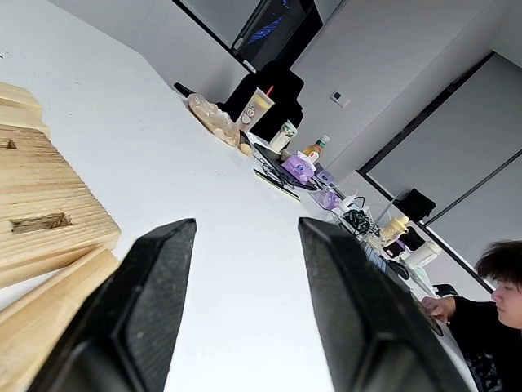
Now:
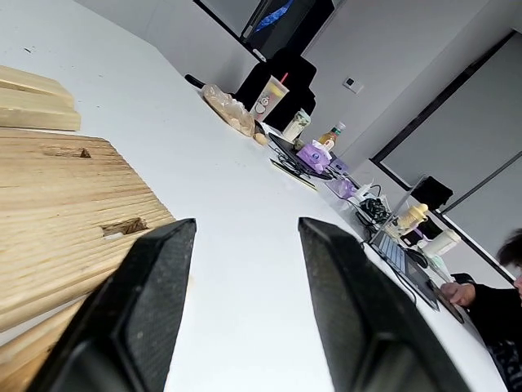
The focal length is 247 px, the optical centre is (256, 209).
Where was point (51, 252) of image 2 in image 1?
out of view
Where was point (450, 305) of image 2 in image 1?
[430, 318]
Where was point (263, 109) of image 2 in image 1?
[249, 120]
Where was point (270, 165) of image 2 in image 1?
[253, 175]
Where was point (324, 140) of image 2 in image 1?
[309, 151]
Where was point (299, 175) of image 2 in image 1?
[283, 185]
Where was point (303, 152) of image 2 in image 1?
[287, 163]
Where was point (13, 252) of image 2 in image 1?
out of view
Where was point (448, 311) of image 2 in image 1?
hidden
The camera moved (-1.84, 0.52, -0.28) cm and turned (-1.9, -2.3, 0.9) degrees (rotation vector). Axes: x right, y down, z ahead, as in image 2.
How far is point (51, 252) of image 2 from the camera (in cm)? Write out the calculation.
In image 1: out of view, so can't triangulate
Depth by eye ≈ 12.5 cm
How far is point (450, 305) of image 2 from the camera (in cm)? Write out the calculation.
In image 1: (430, 318)
Lens distortion: small
Without the rotation = (430, 318) rotated by (1.9, 2.3, -0.9) degrees = (444, 309)
Shift in x = 444 − 450 = -6 px, too small to triangulate
Depth by eye ≈ 69.5 cm
